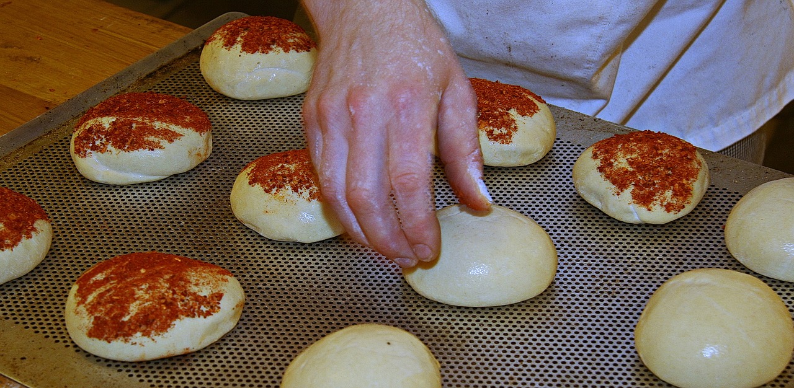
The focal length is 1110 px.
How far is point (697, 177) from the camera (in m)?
0.662
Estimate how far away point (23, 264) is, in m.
0.626
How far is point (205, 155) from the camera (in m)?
0.723
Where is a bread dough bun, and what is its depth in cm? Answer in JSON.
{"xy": [151, 307], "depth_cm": 58.4}
